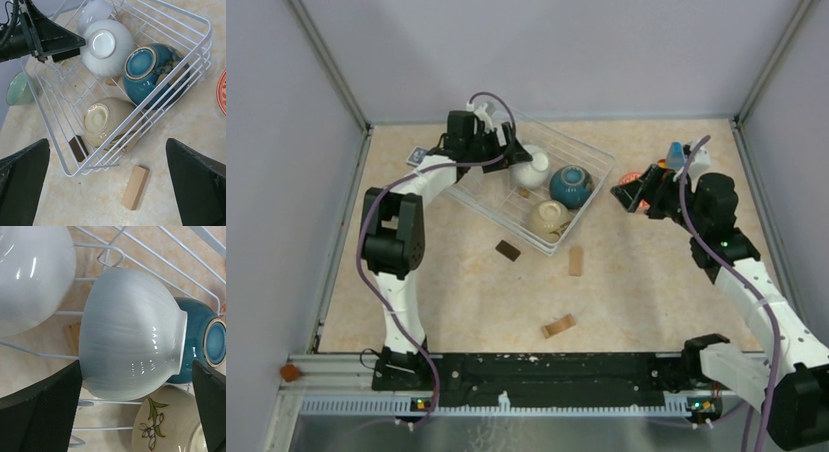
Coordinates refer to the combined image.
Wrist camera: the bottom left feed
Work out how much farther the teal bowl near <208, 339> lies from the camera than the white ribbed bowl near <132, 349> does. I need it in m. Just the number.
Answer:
0.098
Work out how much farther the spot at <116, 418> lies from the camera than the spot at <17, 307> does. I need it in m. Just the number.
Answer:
0.146
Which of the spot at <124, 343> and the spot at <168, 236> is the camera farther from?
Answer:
spot at <168, 236>
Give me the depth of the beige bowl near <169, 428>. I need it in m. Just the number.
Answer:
0.215
